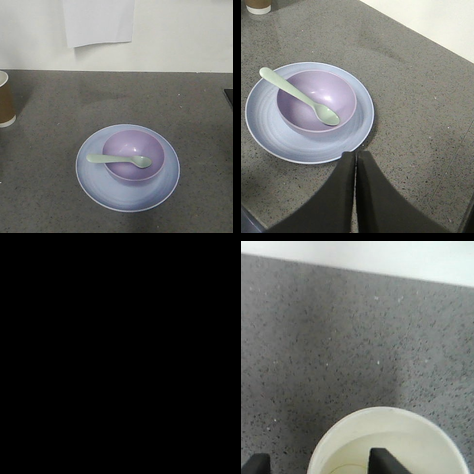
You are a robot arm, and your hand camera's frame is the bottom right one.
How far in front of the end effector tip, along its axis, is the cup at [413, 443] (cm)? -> 7.6
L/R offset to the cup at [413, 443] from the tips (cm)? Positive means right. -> 6.0
